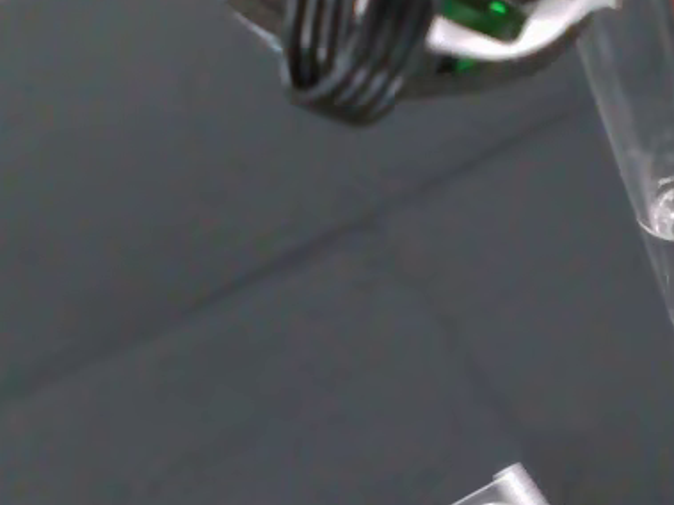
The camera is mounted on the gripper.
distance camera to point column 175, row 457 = 449mm.
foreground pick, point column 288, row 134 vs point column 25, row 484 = Point column 25, row 484.
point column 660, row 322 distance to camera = 431mm.
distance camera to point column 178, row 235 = 538mm.
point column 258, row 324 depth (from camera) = 486mm.
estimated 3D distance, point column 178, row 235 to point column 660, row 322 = 236mm.
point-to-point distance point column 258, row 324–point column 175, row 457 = 72mm.
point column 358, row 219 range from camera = 514mm.
